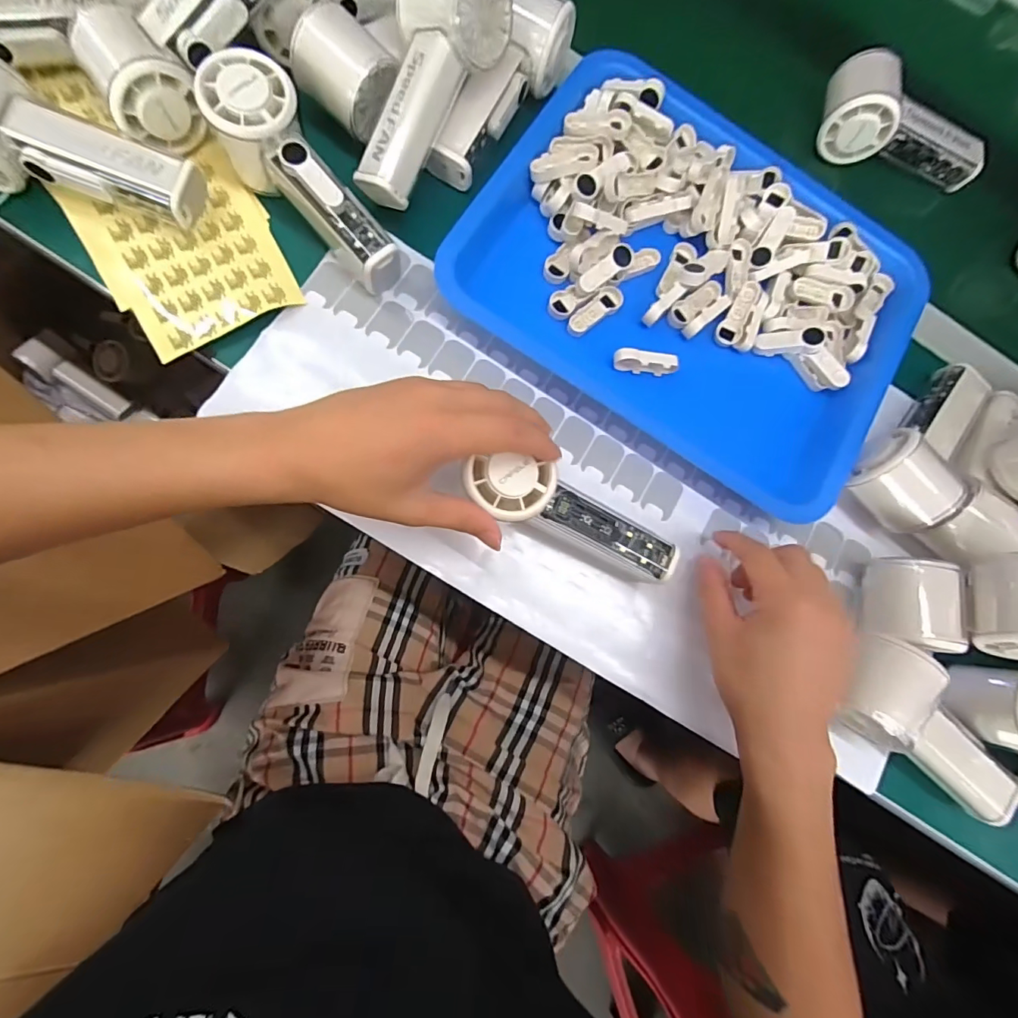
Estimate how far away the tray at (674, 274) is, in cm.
36.4
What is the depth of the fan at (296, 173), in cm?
31.7
